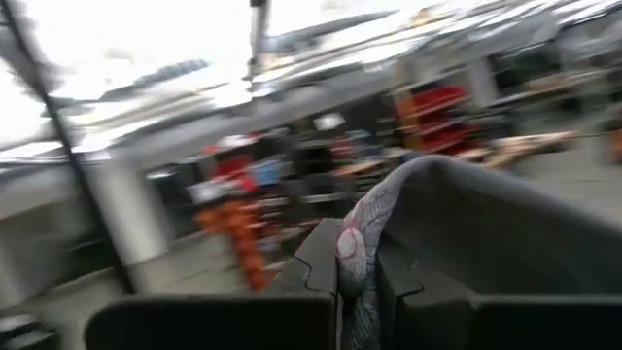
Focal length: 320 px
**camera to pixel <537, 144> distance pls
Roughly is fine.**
254 cm

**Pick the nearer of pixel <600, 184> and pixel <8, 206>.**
Pixel <600, 184>

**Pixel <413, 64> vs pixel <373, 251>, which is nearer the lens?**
Pixel <373, 251>

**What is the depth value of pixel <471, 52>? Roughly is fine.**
481 cm

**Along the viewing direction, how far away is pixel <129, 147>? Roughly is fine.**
468 cm

